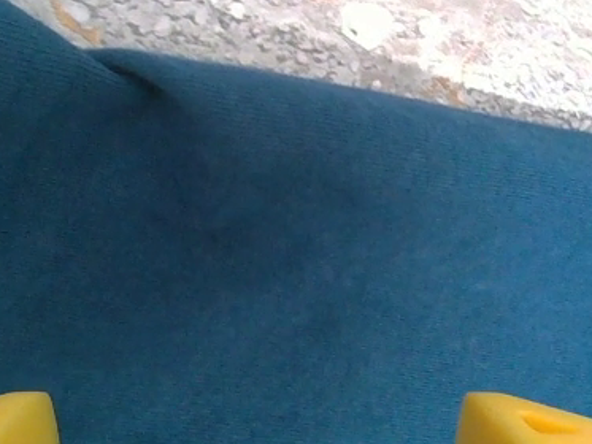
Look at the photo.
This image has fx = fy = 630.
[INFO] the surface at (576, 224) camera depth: 15 centimetres
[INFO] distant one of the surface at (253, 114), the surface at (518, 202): the surface at (518, 202)
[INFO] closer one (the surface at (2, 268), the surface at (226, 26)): the surface at (2, 268)
